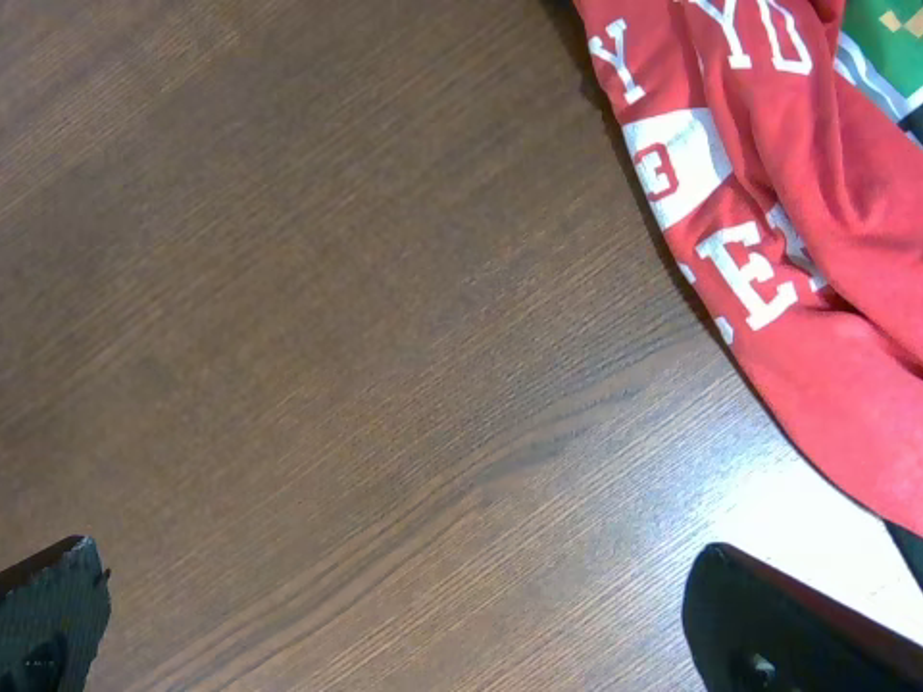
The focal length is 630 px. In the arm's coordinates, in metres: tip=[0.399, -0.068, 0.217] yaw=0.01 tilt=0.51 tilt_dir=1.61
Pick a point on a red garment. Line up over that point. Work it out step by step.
Red garment: pixel (875, 352)
Where the gripper would land: (404, 449)
Gap right in the image ≈ 0.226 m
Gap up in the image ≈ 0.049 m
Image right, in the arm's axes = (cos(yaw), sin(yaw)) = (cos(0.01), sin(0.01)) = (1.000, 0.010)
Image up, in the arm's axes = (-sin(yaw), cos(yaw)) = (-0.010, 1.000)
Move = gap right × image right + gap up × image up = 0.226 × (1.000, 0.010) + 0.049 × (-0.010, 1.000) = (0.226, 0.051) m
New position = tip + move = (0.399, -0.068) + (0.226, 0.051) = (0.625, -0.017) m
Length of the move = √(0.226² + 0.051²) = 0.232 m
Lined up before the move (within 0.02 m)? 0.232 ≥ 0.02, so no
